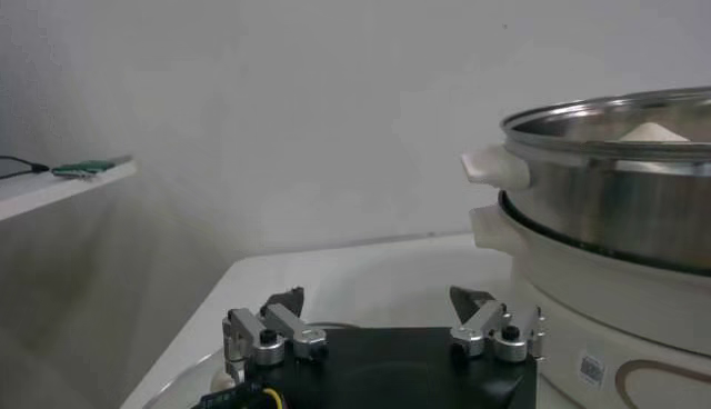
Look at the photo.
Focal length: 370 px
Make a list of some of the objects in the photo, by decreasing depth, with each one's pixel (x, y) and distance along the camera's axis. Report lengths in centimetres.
- white shelf: [23, 193], 38.3 cm
- stainless steel steamer pot: [563, 171], 23.7 cm
- white electric cooker: [601, 213], 22.1 cm

